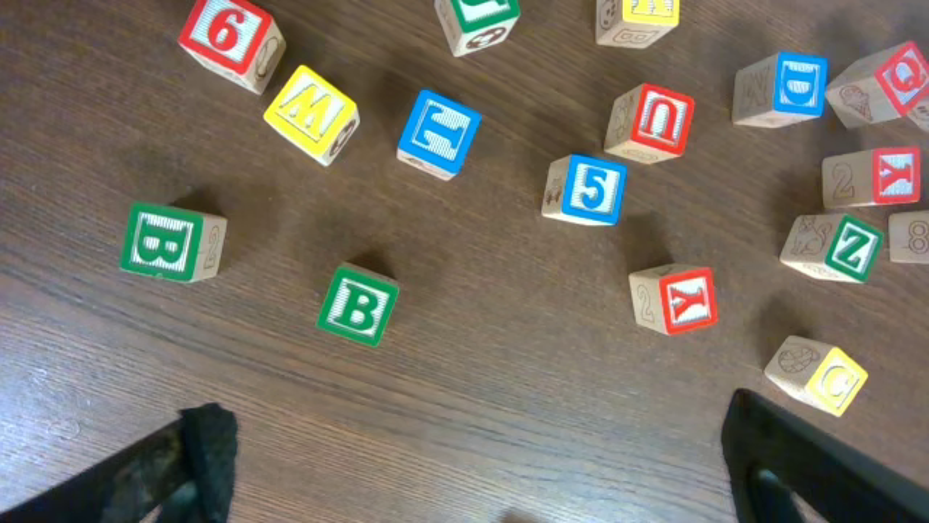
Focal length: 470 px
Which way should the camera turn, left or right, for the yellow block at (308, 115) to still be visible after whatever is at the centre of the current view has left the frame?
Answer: Left
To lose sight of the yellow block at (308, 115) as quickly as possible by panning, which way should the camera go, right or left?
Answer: Right
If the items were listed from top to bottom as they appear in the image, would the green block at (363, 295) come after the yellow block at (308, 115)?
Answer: Yes
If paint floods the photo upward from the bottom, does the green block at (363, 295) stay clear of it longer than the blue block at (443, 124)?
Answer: No
